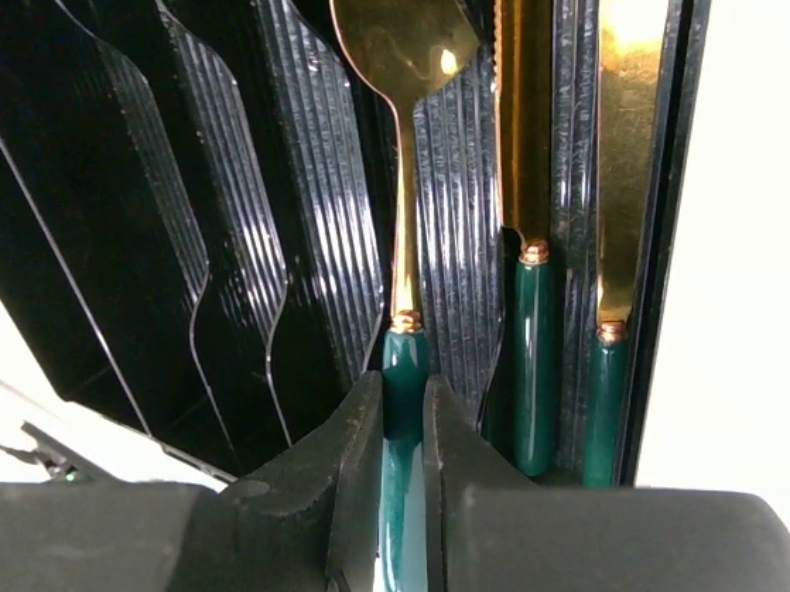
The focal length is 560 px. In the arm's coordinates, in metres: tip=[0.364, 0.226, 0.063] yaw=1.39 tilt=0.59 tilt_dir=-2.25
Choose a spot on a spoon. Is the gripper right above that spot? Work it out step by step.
Spoon: at (395, 44)
Spot straight below the gripper: (474, 313)
Error right in the image: about -0.013 m
Error up in the image: about 0.080 m
Image right, in the arm's axes = (cos(yaw), sin(yaw)) = (cos(1.39), sin(1.39)) = (0.180, 0.984)
Image up, in the arm's axes = (-sin(yaw), cos(yaw)) = (-0.984, 0.180)
Move = error right * image right + error up * image up = -0.013 * (0.180, 0.984) + 0.080 * (-0.984, 0.180) = (-0.081, 0.002) m
Target = tip + move = (0.364, 0.226) + (-0.081, 0.002) = (0.283, 0.228) m
Length of the move = sqrt((-0.081)^2 + 0.002^2) = 0.081 m
Lined up (within 0.02 m)? 0.081 >= 0.02, so no
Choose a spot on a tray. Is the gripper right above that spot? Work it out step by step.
Tray: at (174, 191)
Spot straight below the gripper: (474, 313)
Error right in the image: about -0.129 m
Error up in the image: about 0.017 m
Image right, in the arm's axes = (cos(yaw), sin(yaw)) = (cos(1.39), sin(1.39)) = (0.180, 0.984)
Image up, in the arm's axes = (-sin(yaw), cos(yaw)) = (-0.984, 0.180)
Move = error right * image right + error up * image up = -0.129 * (0.180, 0.984) + 0.017 * (-0.984, 0.180) = (-0.040, -0.124) m
Target = tip + move = (0.364, 0.226) + (-0.040, -0.124) = (0.324, 0.102) m
Length of the move = sqrt((-0.040)^2 + (-0.124)^2) = 0.130 m
Lined up (within 0.02 m)? 0.130 >= 0.02, so no
